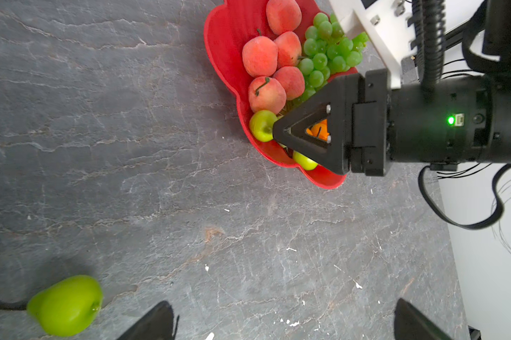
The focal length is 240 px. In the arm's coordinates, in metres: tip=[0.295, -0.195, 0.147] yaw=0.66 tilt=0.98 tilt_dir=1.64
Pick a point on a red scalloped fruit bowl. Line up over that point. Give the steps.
Red scalloped fruit bowl: at (234, 21)
Where the gripper would land: (177, 280)
Offset right in the picture ≈ 0.018 m
Offset up in the picture ≈ 0.242 m
Picture right, in the arm's axes = (cos(yaw), sin(yaw)) = (cos(0.66), sin(0.66)) = (0.790, 0.613)
Picture up, in the arm's axes = (-sin(yaw), cos(yaw)) = (-0.613, 0.790)
Move = offset right × picture right + offset up × picture up = 0.018 × (0.790, 0.613) + 0.242 × (-0.613, 0.790) = (-0.134, 0.202) m
Target = tip + move = (0.295, -0.195) + (-0.134, 0.202) = (0.161, 0.007) m
Length of the move = √((-0.134)² + 0.202²) = 0.242 m
Lined up already (within 0.02 m)? 0.242 ≥ 0.02, so no
